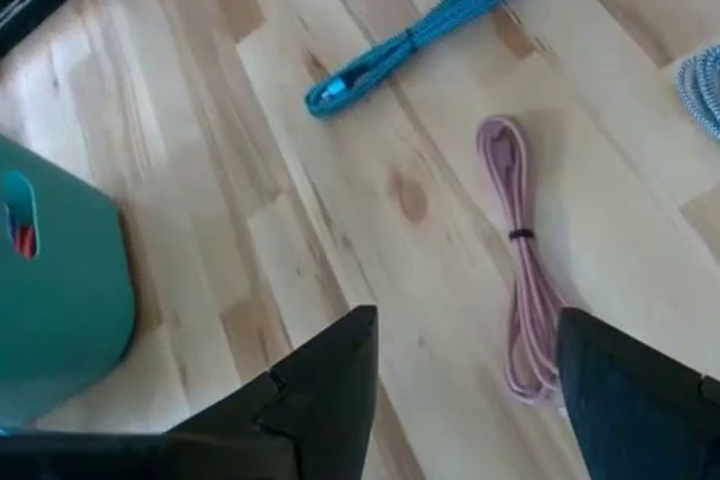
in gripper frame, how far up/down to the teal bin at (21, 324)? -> 8.2 cm down.
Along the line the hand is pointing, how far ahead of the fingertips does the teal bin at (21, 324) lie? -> 15.9 cm.
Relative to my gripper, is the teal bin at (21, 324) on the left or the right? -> Left.
